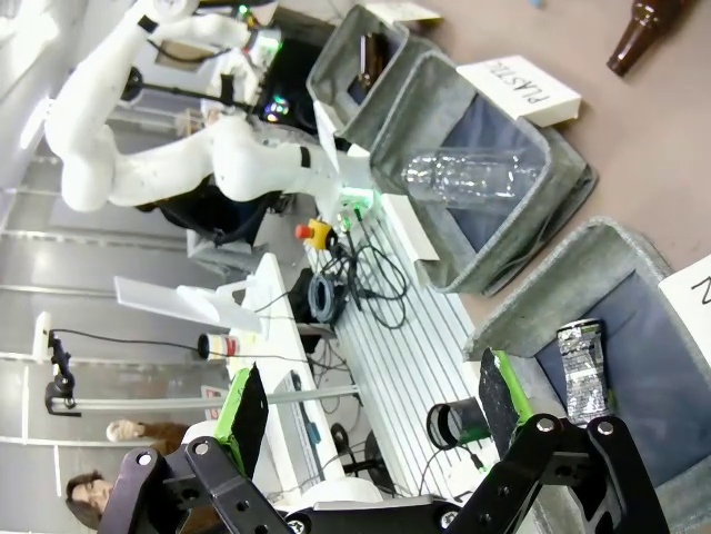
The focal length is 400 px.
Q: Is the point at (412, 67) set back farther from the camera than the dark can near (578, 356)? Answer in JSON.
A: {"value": true}
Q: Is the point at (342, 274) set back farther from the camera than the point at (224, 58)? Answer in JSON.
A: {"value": false}
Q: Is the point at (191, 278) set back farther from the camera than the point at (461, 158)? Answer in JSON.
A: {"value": true}
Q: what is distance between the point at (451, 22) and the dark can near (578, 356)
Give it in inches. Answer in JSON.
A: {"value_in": 22.6}
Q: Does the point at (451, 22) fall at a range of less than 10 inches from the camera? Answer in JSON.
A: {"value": false}
